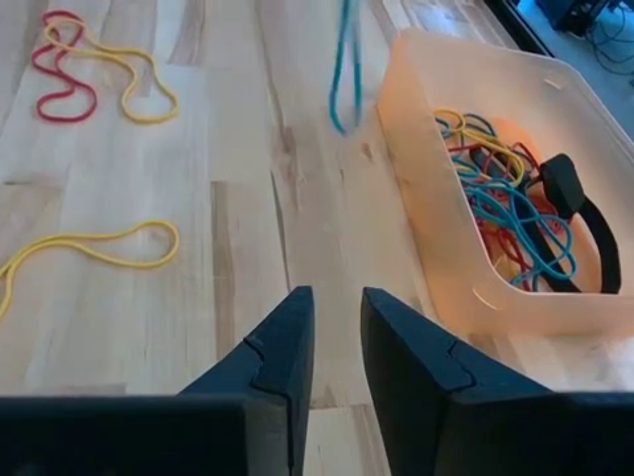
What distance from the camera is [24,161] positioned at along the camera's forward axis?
260 millimetres

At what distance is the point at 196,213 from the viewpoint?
274 mm

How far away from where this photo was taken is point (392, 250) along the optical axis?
30.1 cm

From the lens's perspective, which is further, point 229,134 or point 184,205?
point 229,134

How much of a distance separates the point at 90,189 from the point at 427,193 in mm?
220

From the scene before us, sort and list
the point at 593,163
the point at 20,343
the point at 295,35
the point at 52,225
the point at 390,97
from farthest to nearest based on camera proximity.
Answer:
1. the point at 295,35
2. the point at 593,163
3. the point at 390,97
4. the point at 52,225
5. the point at 20,343

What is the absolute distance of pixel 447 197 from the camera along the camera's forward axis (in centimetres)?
27.5

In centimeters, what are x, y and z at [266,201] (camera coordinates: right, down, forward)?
(-3.5, -2.5, 29.6)

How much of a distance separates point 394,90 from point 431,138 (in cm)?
8.4

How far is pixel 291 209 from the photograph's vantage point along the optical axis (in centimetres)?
29.8

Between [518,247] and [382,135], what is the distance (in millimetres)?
144

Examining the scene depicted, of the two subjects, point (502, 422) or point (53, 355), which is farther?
point (53, 355)

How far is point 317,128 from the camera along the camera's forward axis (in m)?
0.356

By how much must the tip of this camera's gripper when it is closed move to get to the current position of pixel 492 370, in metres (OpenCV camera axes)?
(0.020, 0.003, -0.042)

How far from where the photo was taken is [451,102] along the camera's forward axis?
1.388 ft

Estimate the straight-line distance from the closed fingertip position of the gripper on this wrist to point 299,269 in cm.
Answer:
16.2

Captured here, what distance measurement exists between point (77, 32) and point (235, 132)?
162 millimetres

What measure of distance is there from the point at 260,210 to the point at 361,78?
0.205 metres

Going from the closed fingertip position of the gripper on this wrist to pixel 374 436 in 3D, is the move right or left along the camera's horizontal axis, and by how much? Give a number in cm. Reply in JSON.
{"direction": "right", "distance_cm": 2.2}

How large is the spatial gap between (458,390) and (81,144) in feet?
0.960

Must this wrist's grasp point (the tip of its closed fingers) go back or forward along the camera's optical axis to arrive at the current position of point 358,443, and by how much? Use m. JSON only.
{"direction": "forward", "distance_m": 0.110}

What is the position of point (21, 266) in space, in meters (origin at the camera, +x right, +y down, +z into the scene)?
(-0.157, 0.015, 0.223)

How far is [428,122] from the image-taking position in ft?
0.988

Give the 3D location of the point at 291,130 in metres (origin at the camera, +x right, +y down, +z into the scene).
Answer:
(-0.021, -0.087, 0.346)

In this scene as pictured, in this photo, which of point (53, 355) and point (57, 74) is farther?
point (57, 74)

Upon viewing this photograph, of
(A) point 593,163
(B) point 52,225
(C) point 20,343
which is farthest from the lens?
(A) point 593,163

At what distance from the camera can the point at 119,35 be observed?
35.7 cm
